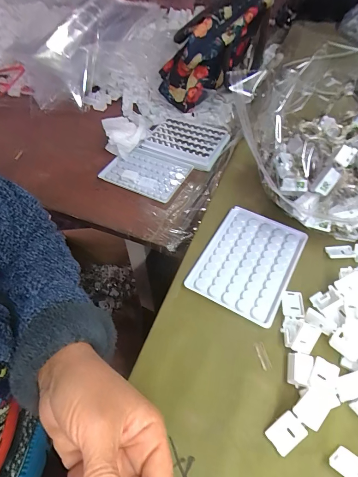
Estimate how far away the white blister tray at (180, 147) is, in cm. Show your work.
Edge pixels: (155, 127), (221, 154)
Actual span ≈ 12.2 cm
Span in pixels = √((221 - 155)² + (154 - 127)²) = 71 px
Focal length ≈ 300 px
Depth = focal length · actual span / span in pixels = 300 · 12.2 / 71 = 51.5 cm
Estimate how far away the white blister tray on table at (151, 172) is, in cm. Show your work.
Edge pixels: (98, 176), (192, 166)
Actual span ≈ 15.5 cm
Span in pixels = √((192 - 98)² + (176 - 166)²) = 95 px
Depth = focal length · actual span / span in pixels = 300 · 15.5 / 95 = 48.9 cm
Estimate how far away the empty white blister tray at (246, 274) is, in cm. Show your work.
Edge pixels: (265, 217), (227, 309)
Actual span ≈ 11.0 cm
Span in pixels = √((265 - 227)² + (309 - 217)²) = 100 px
Depth = focal length · actual span / span in pixels = 300 · 11.0 / 100 = 33.0 cm
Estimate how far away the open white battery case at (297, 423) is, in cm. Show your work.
Edge pixels: (274, 447), (334, 389)
Actual span ≈ 6.6 cm
Span in pixels = √((334 - 274)² + (447 - 389)²) = 83 px
Depth = focal length · actual span / span in pixels = 300 · 6.6 / 83 = 23.9 cm
